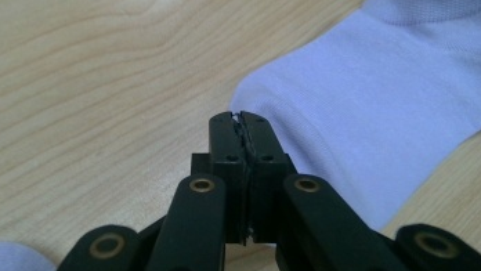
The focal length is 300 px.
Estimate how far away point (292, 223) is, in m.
0.066
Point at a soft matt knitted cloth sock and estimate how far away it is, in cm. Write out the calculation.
Location: (378, 96)
Endpoints: (344, 19), (459, 142)
Size in the image = sqrt((459 - 344)^2 + (142 - 19)^2) = 168 px
Real size ≈ 8.5 cm
Depth = focal length * real size / size in the image = 300 * 8.5 / 168 = 15.2 cm
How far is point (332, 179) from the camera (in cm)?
10.6
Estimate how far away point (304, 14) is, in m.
0.174
